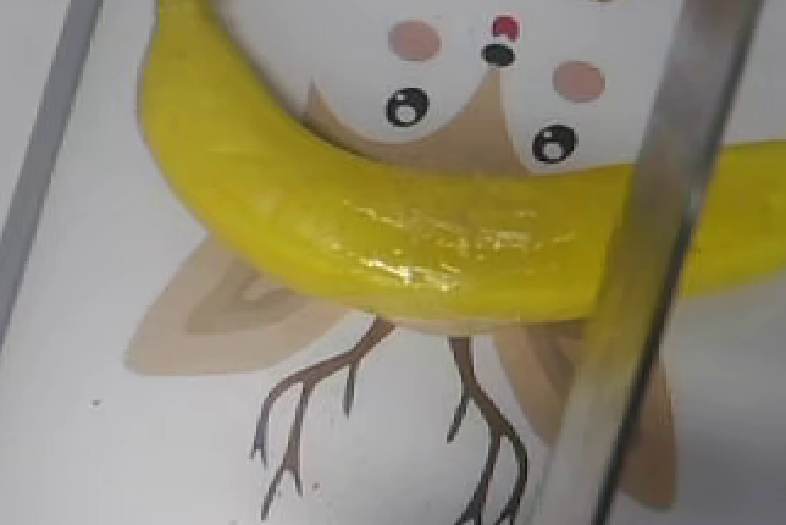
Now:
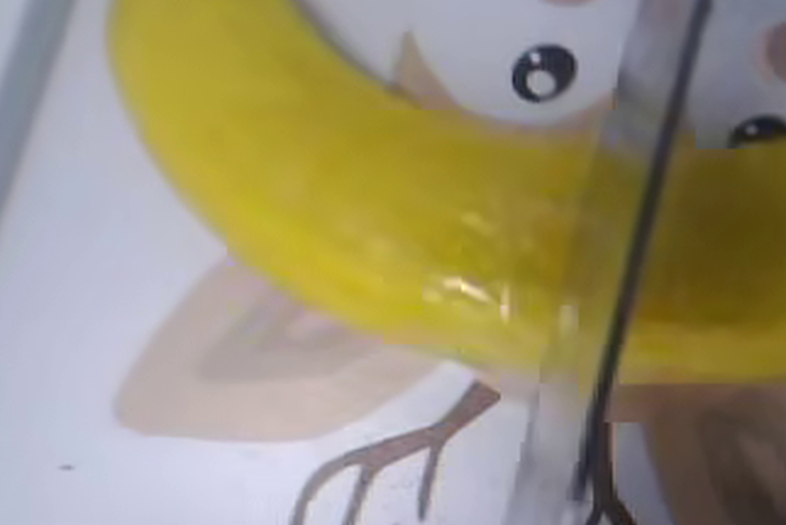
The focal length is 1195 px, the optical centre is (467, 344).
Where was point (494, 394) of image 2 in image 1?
[391, 325]
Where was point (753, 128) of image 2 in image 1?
[548, 133]
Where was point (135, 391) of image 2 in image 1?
[141, 344]
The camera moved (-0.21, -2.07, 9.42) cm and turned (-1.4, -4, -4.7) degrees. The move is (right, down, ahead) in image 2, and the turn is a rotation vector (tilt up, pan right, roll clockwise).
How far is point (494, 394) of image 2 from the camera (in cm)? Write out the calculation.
In image 1: (391, 325)
Lens distortion: small
With the camera's turn undone = (391, 325) rotated by (1.4, 4, 4.7) degrees = (477, 293)
Disparity in y = 293 - 394 = -101 px
Pixels from centre = 293 - 344 = -51 px
Depth = (focal length × move down - pixels from centre × move ahead) / disparity = (1195 × (-2.07) - (-51) × 9.42) / (-101) = (-2473.65 - (-480.42)) / (-101) = -1993.23 / (-101) = 19.7 cm
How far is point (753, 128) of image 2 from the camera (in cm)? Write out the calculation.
In image 1: (548, 133)
Lens distortion: small
With the camera's turn undone = (548, 133) rotated by (1.4, 4, 4.7) degrees = (651, 112)
Disparity in x = 651 - 753 = -102 px
Pixels from centre = 651 - 467 = 184 px
Depth = (focal length × move right - pixels from centre × move ahead) / disparity = (1195 × (-0.21) - 184 × 9.42) / (-102) = (-250.95 - 1733.28) / (-102) = -1984.23 / (-102) = 19.5 cm
